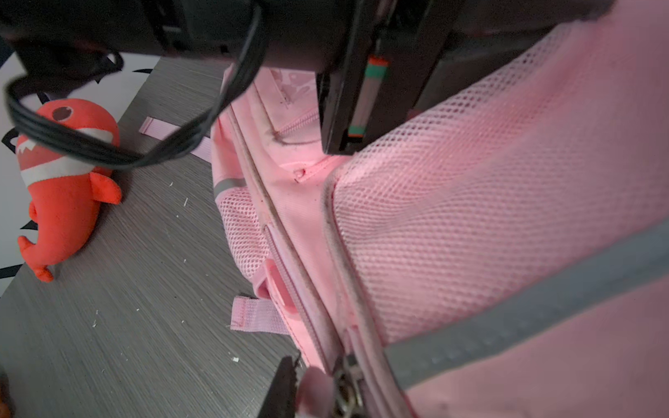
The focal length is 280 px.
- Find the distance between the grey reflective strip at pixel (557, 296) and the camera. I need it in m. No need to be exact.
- 0.07m
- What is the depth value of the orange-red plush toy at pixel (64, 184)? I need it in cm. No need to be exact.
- 30cm
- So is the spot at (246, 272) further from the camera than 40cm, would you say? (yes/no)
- no
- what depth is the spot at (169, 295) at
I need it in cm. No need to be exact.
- 28cm
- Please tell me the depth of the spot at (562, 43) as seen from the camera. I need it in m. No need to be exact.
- 0.09m
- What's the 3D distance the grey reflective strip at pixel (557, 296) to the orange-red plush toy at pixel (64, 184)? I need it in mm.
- 436mm
